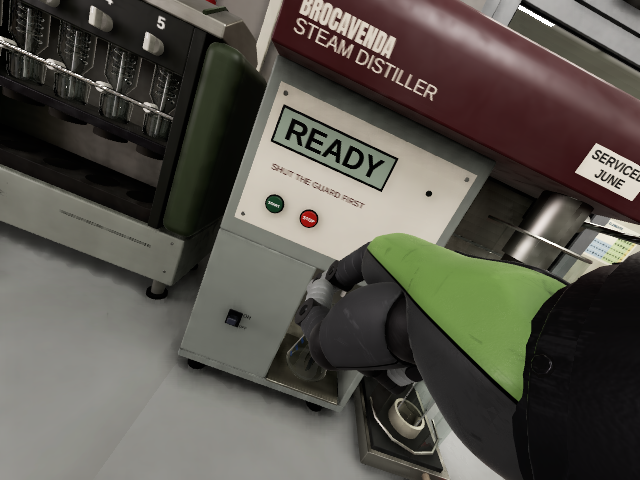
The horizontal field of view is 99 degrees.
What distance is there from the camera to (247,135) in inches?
24.07

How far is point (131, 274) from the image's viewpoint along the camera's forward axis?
0.62 metres

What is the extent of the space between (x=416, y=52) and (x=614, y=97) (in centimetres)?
22.7

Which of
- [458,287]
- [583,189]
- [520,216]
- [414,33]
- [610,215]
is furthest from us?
[520,216]

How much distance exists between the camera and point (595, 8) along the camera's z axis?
78.7cm

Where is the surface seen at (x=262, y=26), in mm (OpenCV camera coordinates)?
(-165, -614, 788)

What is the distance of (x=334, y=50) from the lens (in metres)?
0.28

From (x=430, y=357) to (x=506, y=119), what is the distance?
32.5cm

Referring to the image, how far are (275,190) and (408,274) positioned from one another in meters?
0.30

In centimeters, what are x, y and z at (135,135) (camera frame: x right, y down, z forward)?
(-32.8, -18.6, 48.6)

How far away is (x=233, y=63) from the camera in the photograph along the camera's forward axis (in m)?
0.43

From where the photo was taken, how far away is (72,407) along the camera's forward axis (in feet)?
1.18

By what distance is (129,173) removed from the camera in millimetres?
621

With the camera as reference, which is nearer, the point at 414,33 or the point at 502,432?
the point at 502,432

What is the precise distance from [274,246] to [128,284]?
16.31 inches

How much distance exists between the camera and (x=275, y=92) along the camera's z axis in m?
0.33

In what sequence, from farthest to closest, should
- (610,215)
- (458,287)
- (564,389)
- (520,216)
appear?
(520,216)
(610,215)
(458,287)
(564,389)

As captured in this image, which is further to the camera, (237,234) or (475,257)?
(237,234)

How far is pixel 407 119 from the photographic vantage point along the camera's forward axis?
33.2cm

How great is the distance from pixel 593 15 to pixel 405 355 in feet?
4.13

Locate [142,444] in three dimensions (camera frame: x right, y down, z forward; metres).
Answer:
(-0.230, 0.265, 0.355)

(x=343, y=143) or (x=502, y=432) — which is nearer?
(x=502, y=432)

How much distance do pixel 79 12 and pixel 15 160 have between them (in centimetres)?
29.0
